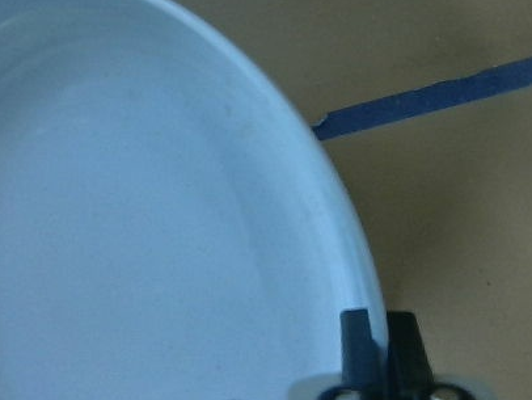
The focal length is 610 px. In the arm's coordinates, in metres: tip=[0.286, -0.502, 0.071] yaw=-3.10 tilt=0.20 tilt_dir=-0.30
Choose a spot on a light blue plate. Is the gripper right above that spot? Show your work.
Light blue plate: pixel (139, 253)
Going straight down, the gripper lands at: (401, 278)
Gap right in the image ≈ -0.089 m
Gap up in the image ≈ 0.016 m
Image right, in the arm's axes = (cos(yaw), sin(yaw)) = (cos(-3.10), sin(-3.10)) = (-0.999, -0.042)
Image up, in the arm's axes = (-sin(yaw), cos(yaw)) = (0.042, -0.999)
Move = gap right × image right + gap up × image up = -0.089 × (-0.999, -0.042) + 0.016 × (0.042, -0.999) = (0.090, -0.012) m
Target = tip + move = (0.286, -0.502) + (0.090, -0.012) = (0.376, -0.514) m
Distance to move = √(0.090² + (-0.012)²) = 0.091 m
Lined up (within 0.02 m)? 0.091 ≥ 0.02, so no
